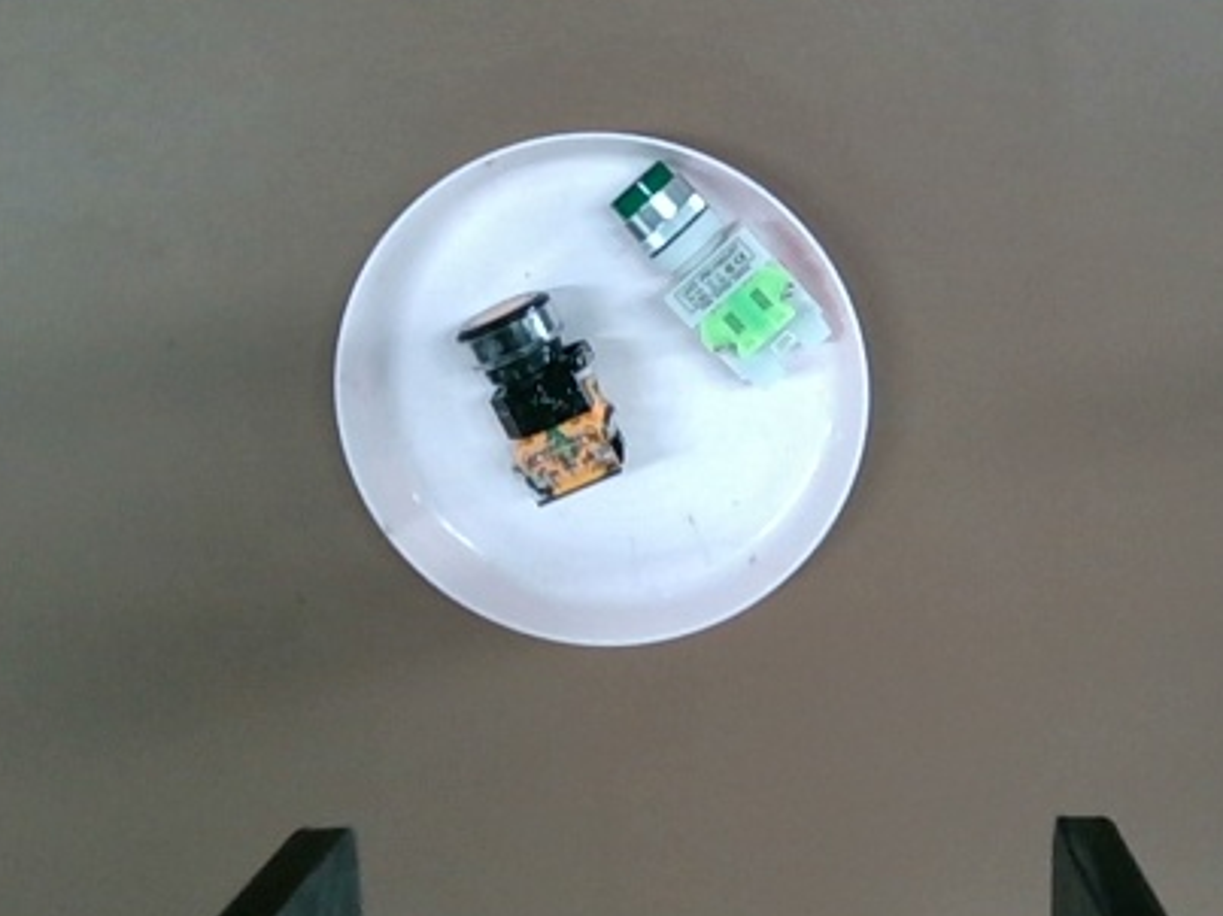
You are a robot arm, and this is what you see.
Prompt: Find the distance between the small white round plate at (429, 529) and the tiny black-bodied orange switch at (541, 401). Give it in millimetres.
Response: About 75 millimetres apart.

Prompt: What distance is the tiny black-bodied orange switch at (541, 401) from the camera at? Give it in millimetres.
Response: Depth: 396 millimetres.

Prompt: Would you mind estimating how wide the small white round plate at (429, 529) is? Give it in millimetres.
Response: I'd estimate 186 millimetres.

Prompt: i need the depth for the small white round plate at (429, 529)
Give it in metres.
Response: The depth is 0.430 metres.

